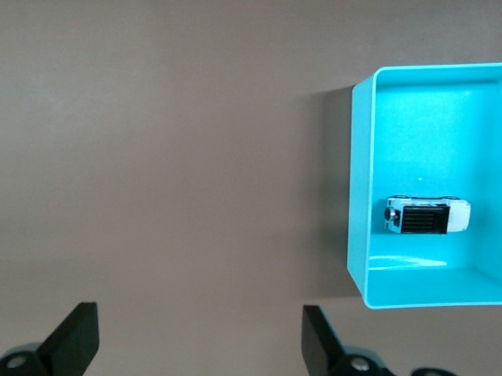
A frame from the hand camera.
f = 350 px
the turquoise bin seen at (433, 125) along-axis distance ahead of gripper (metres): 0.32
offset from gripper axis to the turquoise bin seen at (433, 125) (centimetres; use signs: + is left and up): (-30, 11)
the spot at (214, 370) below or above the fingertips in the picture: below
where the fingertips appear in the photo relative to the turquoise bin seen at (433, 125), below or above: below
